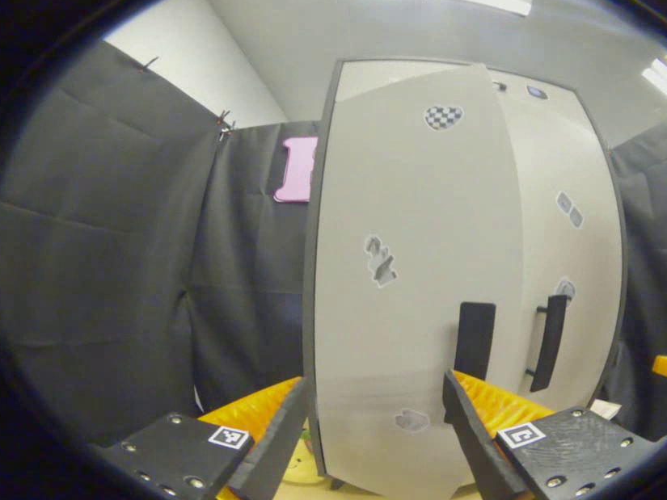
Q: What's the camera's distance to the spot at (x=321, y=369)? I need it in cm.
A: about 32.5 cm
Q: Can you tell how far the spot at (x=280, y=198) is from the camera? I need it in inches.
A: about 39.9 in
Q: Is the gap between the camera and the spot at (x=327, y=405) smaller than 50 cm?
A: yes
